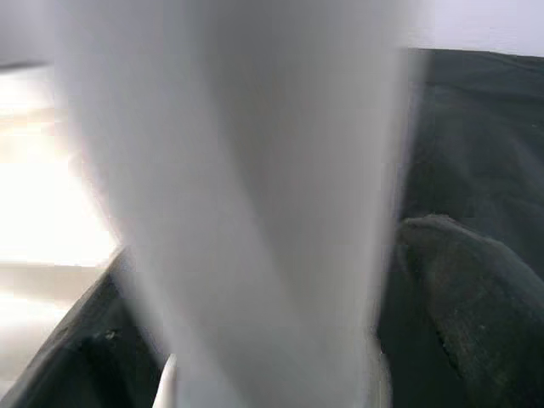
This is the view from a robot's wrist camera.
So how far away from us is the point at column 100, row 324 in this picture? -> Somewhere near 6.3cm.
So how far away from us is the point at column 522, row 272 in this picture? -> Somewhere near 6.8cm.
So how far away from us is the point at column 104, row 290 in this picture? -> Somewhere near 7.1cm.
